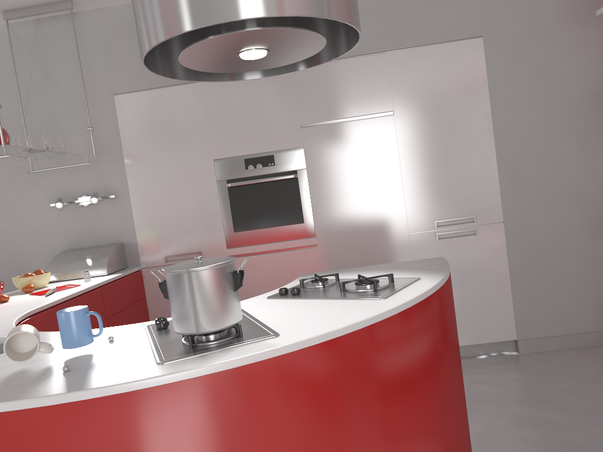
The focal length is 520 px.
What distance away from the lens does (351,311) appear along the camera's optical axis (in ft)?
4.78

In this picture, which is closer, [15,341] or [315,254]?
[15,341]

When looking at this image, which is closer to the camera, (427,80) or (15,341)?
(15,341)

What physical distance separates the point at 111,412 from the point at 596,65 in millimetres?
3360

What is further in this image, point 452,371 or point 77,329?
point 452,371

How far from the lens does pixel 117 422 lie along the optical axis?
3.63 ft

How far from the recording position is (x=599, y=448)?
2181 mm

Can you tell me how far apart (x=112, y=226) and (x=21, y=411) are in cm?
256

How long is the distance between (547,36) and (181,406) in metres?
3.15

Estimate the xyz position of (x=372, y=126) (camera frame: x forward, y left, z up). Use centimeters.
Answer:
(334, -45, 64)

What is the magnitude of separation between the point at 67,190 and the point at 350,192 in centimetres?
190

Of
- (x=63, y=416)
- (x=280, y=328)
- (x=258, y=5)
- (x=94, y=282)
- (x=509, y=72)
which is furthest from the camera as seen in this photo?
(x=509, y=72)

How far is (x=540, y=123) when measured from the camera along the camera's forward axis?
3.26 meters

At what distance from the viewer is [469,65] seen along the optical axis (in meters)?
3.27

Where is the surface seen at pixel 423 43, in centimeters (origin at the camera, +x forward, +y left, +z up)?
(328, -77, 115)

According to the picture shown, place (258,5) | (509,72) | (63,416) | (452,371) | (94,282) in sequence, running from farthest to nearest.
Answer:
(509,72) → (94,282) → (452,371) → (258,5) → (63,416)

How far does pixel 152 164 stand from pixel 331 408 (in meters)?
2.58

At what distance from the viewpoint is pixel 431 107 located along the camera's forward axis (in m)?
3.31

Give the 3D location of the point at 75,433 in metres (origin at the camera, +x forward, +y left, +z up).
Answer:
(1.10, 0.47, -0.44)

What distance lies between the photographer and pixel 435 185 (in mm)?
3341

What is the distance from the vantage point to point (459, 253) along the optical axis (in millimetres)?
3364

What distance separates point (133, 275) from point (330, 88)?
1.75 metres

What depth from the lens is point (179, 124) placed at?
344cm
